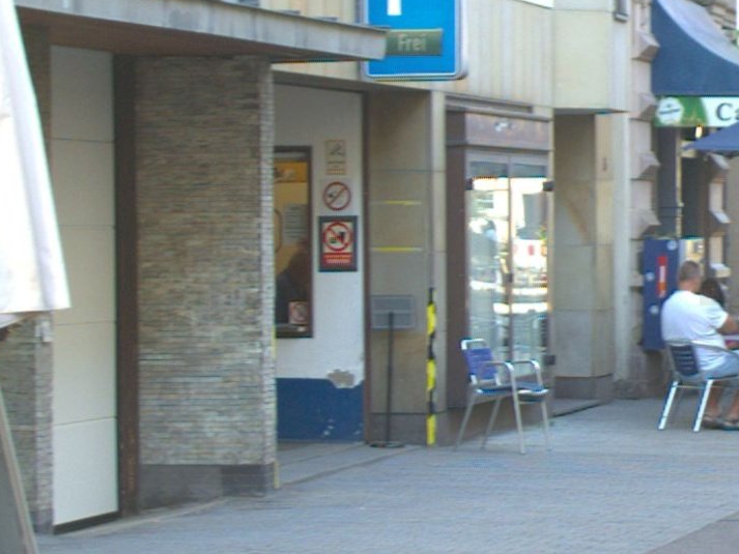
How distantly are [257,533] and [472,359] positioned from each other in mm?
7394

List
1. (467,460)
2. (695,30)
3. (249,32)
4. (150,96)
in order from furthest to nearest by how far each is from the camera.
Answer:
(695,30), (467,460), (150,96), (249,32)

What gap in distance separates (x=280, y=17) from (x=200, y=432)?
345 cm

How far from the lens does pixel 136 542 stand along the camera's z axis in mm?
17338

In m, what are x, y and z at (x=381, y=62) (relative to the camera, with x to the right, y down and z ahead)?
(0.07, -1.26, 21.01)

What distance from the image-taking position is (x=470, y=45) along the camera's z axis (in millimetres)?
23219

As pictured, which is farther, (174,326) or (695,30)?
(695,30)

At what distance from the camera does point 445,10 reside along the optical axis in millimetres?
23344

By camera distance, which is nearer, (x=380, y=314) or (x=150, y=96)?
(x=150, y=96)

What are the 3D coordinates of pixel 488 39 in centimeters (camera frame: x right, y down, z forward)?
(78, -154, 2329)

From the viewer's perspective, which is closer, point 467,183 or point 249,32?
point 249,32

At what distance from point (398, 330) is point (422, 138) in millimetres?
1395

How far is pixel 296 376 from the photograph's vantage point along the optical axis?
68.8 ft

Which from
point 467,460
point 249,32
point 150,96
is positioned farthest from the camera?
point 467,460

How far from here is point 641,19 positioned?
97.8 feet

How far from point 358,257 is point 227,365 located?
490 centimetres

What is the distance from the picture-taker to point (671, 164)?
107ft

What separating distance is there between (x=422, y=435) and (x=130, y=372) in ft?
17.0

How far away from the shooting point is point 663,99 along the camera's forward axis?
3261 centimetres

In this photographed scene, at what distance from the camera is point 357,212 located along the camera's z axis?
84.2ft

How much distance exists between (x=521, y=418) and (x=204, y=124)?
7168 millimetres

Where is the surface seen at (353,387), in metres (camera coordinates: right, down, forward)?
(-0.11, 0.80, 25.73)

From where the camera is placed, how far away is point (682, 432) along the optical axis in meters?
27.6
